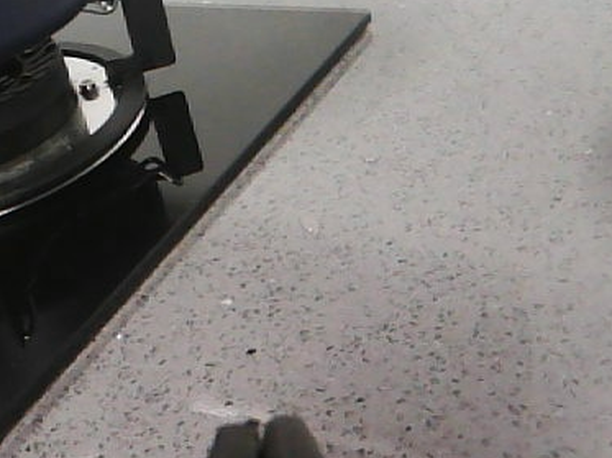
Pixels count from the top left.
The z-distance from the camera to pixel (580, 355) is 9 in.
The z-distance from the camera to pixel (392, 324) is 10 in.
The z-distance from the camera to pixel (504, 330) is 10 in.
